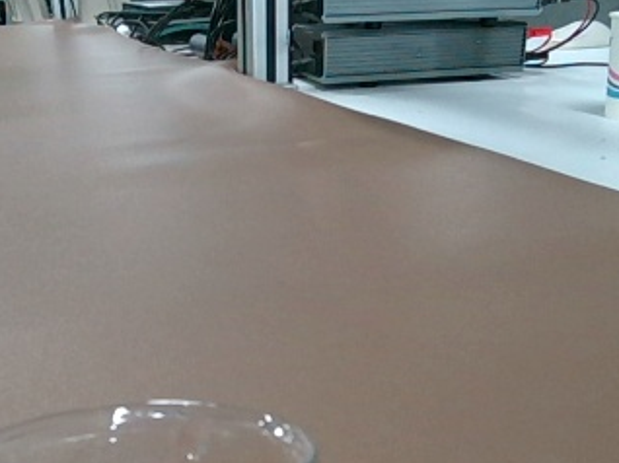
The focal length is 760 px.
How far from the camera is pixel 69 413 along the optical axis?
0.221 metres

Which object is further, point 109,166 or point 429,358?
point 109,166

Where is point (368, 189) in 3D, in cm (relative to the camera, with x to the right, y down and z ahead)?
(3.3, -2.3, 44.4)

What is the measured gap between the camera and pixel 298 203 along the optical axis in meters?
0.420

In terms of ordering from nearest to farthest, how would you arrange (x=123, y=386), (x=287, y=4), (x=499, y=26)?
(x=123, y=386) < (x=287, y=4) < (x=499, y=26)

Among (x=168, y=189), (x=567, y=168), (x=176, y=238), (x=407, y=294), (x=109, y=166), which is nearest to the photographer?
(x=407, y=294)

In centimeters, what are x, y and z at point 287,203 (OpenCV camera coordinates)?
(-1.3, -1.5, 42.0)

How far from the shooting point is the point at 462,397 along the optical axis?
0.236m

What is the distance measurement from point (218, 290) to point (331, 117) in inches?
13.32

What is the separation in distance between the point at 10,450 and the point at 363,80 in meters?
0.710

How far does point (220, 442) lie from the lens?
0.210 meters

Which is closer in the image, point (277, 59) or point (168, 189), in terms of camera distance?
point (168, 189)

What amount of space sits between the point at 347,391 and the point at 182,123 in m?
0.429

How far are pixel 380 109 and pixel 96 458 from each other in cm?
58.2

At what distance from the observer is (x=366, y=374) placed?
24.8cm

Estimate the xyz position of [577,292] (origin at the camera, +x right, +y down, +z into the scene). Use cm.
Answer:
(10.5, 2.5, 31.2)

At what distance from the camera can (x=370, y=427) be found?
0.719 ft

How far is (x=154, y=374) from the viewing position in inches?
9.64

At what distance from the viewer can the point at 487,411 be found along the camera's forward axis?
0.229 metres

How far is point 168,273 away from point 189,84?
521 mm

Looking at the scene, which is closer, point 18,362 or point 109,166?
point 18,362

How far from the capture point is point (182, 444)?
20.7 cm

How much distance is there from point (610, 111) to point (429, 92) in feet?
0.658
